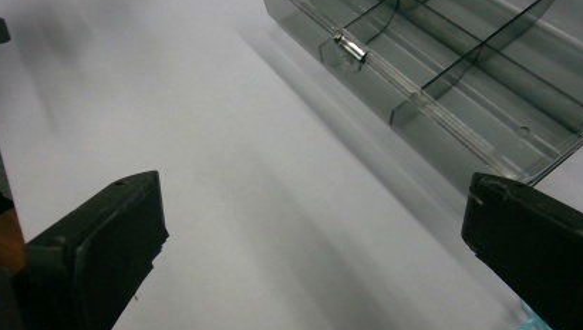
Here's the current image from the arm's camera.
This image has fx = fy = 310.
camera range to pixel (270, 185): 0.177 m
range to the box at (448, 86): 0.175 m
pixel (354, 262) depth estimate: 0.153 m
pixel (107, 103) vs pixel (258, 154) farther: Pixel (107, 103)
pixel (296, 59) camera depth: 0.210 m
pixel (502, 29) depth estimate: 0.159 m
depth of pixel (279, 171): 0.180 m
